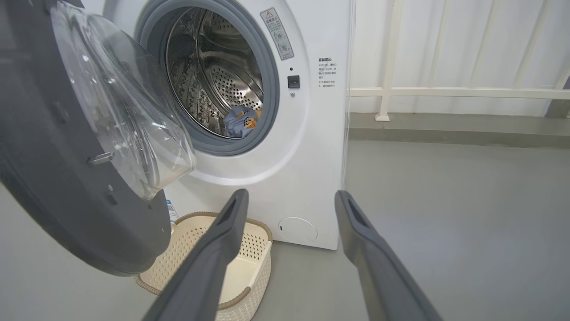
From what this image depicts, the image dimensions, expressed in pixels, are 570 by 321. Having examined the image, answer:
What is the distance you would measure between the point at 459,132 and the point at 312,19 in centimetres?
108.2

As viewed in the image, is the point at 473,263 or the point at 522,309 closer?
the point at 522,309

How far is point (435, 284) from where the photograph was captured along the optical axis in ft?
1.61

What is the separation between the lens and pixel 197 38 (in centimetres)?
65.3

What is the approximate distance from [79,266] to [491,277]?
1107 millimetres

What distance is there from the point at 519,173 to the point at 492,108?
43.7 centimetres

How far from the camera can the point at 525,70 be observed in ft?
2.98

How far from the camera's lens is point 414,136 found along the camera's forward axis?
109.9cm

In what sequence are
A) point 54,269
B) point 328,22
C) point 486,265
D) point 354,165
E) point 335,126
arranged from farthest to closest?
1. point 354,165
2. point 54,269
3. point 486,265
4. point 335,126
5. point 328,22

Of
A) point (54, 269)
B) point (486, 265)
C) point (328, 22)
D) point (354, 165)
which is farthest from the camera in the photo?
point (354, 165)

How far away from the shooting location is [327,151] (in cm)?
42.7

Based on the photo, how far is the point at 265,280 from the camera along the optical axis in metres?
0.47

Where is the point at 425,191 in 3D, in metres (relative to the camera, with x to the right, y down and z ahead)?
(0.504, 0.112, 0.779)

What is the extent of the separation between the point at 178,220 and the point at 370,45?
1051mm

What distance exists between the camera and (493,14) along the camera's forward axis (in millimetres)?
839

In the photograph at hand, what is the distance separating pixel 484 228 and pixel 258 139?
0.69 meters

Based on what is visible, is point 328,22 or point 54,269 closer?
point 328,22

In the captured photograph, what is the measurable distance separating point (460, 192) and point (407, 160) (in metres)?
0.26

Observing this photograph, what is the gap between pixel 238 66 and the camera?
714 millimetres

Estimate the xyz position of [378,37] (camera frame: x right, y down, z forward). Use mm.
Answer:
(419, -557, 970)

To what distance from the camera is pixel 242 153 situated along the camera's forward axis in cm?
51.5

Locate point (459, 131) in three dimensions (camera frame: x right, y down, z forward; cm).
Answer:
(84.3, -14.3, 103.9)

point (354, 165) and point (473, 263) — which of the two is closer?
point (473, 263)
